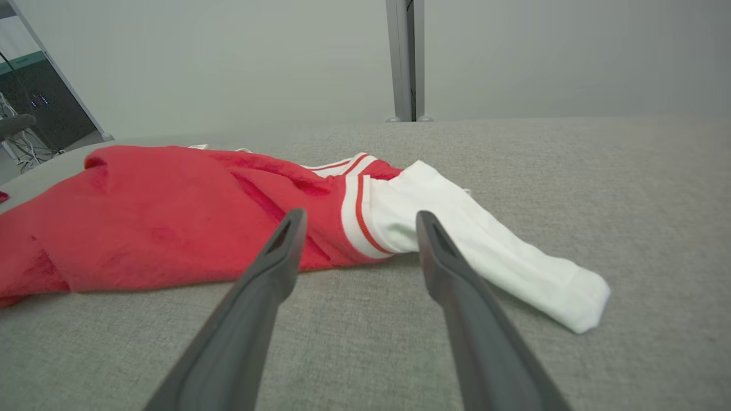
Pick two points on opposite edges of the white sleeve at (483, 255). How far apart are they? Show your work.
True size ~ 13.5 cm
Endpoints: (370, 182), (593, 327)
Size in pixels = sqrt((593 - 370)**2 + (327 - 182)**2) = 266 px
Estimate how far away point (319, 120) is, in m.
0.678
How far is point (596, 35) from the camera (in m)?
0.442
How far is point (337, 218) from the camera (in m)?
0.153
